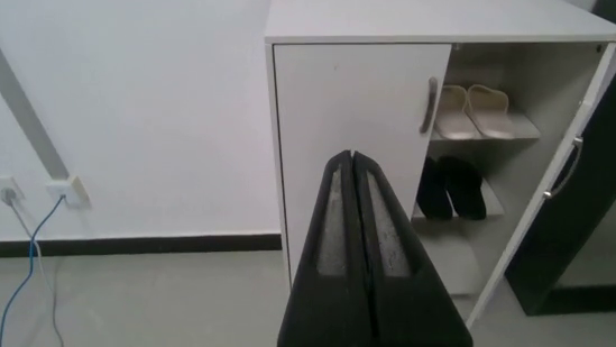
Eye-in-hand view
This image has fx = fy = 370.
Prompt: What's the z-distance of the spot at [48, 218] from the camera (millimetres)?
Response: 1086

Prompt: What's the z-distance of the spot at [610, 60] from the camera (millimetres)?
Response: 529

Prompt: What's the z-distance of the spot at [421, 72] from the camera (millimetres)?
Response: 533

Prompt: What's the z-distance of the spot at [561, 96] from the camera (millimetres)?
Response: 639

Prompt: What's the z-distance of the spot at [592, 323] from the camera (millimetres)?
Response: 1028

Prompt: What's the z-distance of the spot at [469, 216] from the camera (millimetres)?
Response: 818

